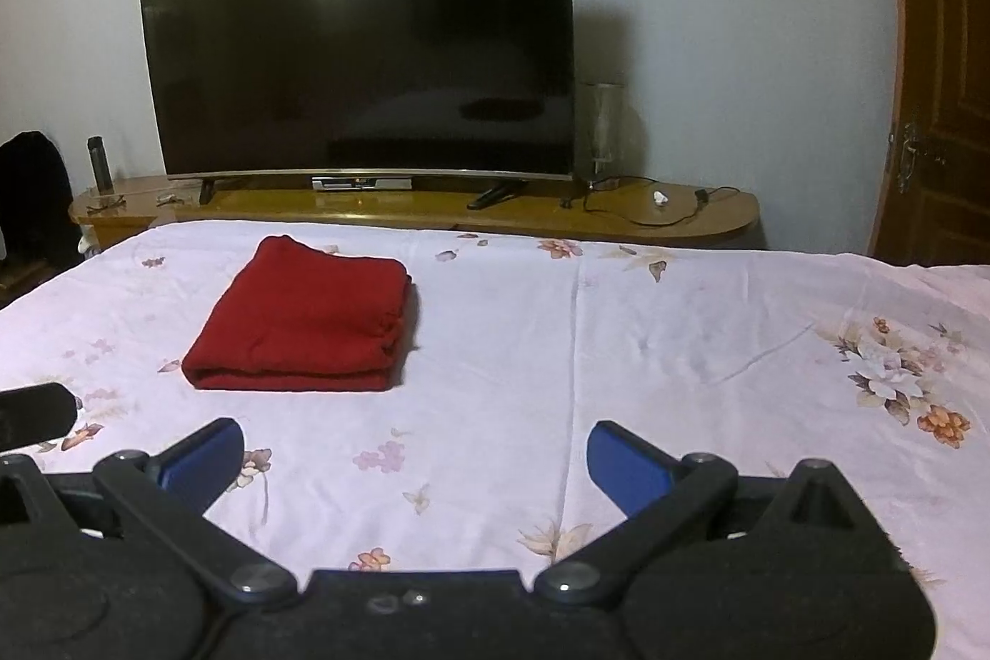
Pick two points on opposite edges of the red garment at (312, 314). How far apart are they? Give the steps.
True span ≈ 22.5 cm
Edges: (211, 311), (412, 317)
Span in pixels = sqrt((412 - 211)^2 + (317 - 311)^2) = 201 px
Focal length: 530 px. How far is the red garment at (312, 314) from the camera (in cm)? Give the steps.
Distance from the camera = focal length * true span / span in pixels = 530 * 22.5 / 201 = 59.3 cm
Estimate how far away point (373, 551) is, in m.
0.315
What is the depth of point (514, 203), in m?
1.204
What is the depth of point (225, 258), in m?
0.750
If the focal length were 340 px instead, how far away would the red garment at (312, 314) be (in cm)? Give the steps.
Distance from the camera = focal length * true span / span in pixels = 340 * 22.5 / 201 = 38.1 cm
